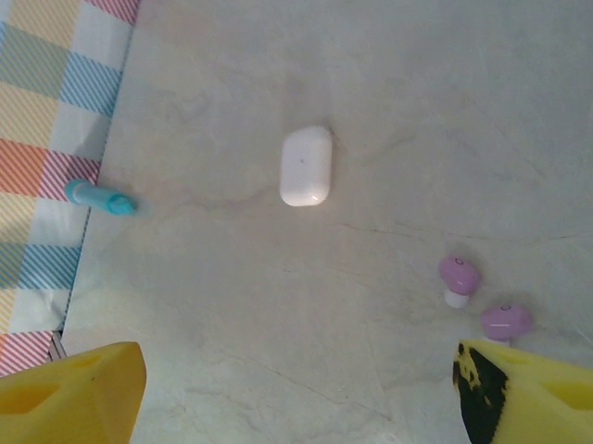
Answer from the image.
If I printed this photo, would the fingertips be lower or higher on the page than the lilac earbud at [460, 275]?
lower

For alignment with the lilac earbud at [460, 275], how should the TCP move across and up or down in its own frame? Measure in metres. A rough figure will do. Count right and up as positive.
(0.09, -0.04)

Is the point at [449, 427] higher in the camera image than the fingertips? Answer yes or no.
no

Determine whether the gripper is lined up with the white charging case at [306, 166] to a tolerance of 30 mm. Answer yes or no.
yes

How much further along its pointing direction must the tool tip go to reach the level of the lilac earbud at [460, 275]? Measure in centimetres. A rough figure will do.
9

